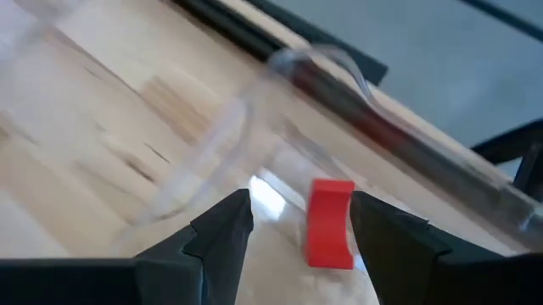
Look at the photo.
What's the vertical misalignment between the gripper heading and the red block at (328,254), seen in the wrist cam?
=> down by 83 mm
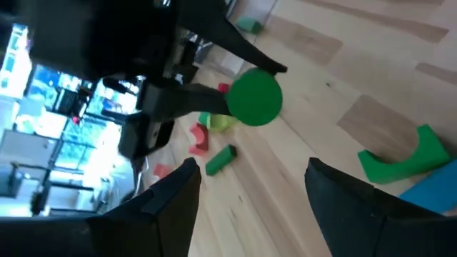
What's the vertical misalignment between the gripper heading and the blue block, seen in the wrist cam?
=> down by 56 mm
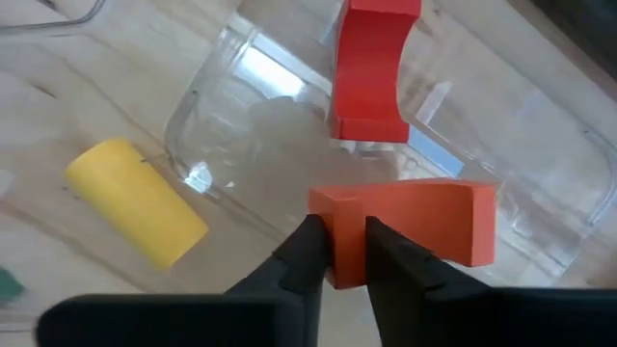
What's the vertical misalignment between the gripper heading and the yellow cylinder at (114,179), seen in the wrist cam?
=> up by 6 mm
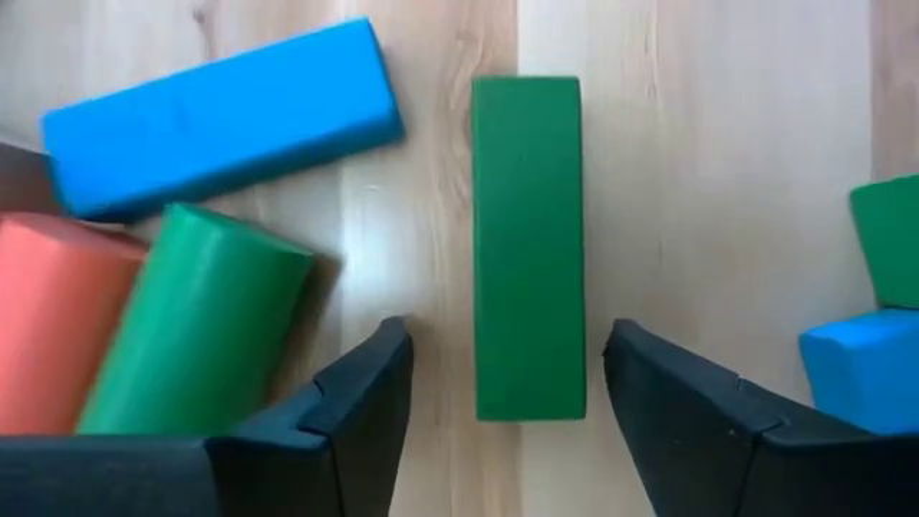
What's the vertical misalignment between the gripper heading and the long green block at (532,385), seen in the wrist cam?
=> down by 4 mm
